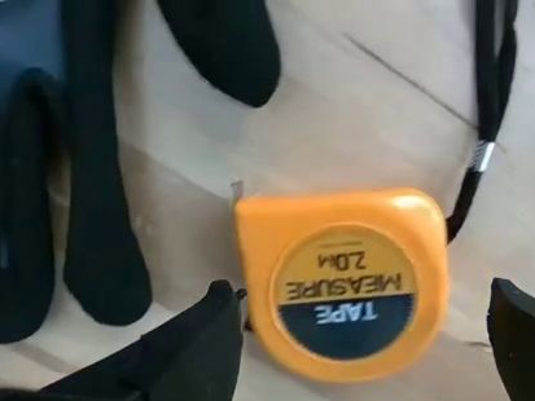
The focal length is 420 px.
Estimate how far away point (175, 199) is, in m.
0.132
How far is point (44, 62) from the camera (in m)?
0.114
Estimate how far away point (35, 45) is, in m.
0.113
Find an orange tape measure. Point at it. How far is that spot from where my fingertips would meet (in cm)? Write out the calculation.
Where the fingertips would meet: at (373, 305), depth ~ 10.9 cm
Orange tape measure: at (343, 281), depth ~ 12.5 cm
Ahead = object depth - fingertip depth = 12.5 - 10.9 = 1.6 cm
Right of the fingertips ~ -0.7 cm
Down from the fingertips ~ -0.4 cm
Total distance = sqrt(ahead**2 + right**2 + down**2) = sqrt(1.6**2 + (-0.7)**2 + (-0.4)**2) = 1.8 cm
